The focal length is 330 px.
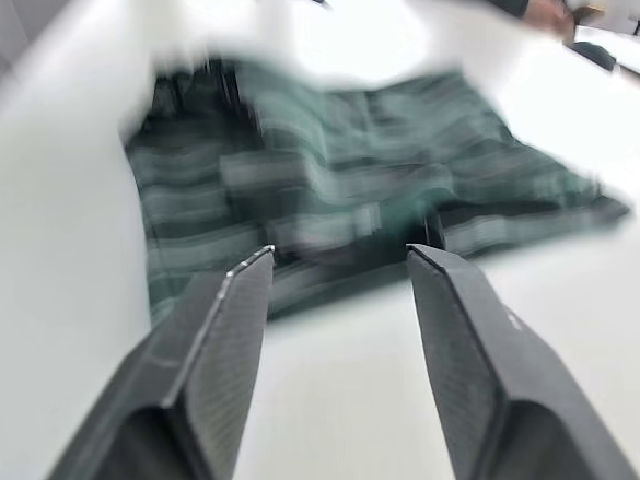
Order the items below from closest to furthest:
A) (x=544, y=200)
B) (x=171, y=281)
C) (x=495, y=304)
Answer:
(x=495, y=304), (x=171, y=281), (x=544, y=200)

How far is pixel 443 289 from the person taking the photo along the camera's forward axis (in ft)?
0.225

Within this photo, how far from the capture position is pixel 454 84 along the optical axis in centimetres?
35.6

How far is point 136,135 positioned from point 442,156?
0.751 ft

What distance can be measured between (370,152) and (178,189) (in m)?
0.140

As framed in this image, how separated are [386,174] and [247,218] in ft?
0.340

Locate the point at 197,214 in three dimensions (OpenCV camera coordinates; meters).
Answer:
(-0.072, -0.015, 0.197)

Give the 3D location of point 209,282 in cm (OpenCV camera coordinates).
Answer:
(-2.3, 0.9, 7.1)

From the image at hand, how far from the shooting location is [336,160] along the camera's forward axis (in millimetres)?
244

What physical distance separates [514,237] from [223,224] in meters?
0.178

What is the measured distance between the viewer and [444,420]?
2.72 inches

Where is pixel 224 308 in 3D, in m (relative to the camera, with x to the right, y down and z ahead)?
(-0.018, 0.013, 0.065)

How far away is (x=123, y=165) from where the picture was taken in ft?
0.733

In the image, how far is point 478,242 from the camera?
0.647 ft

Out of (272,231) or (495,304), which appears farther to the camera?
(272,231)

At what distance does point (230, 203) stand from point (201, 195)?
20mm

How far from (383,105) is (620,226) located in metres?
0.213

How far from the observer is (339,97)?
1.036 feet

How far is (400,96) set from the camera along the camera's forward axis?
13.16 inches

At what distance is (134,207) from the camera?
199 mm

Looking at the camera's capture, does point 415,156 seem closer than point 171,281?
No

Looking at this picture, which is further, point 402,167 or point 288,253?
point 402,167

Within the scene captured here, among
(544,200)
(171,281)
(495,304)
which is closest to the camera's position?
(495,304)
